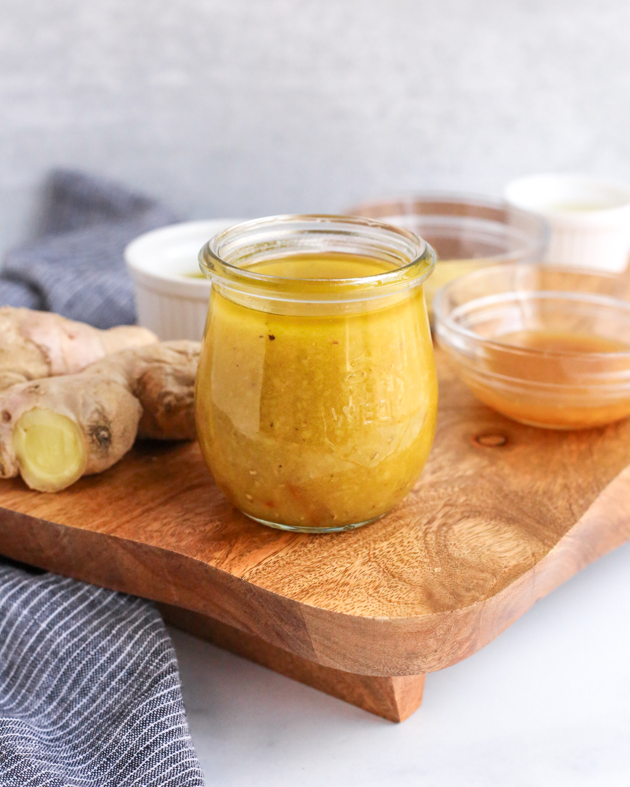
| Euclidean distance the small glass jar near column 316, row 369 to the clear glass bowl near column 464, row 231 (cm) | 28.5 |
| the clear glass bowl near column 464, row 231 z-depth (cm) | 63.1 |
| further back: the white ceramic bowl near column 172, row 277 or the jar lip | white ceramic bowl |
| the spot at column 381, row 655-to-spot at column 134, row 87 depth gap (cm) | 43.1 |
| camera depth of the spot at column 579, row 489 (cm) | 42.0 |
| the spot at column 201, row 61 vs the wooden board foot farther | spot at column 201, row 61 |
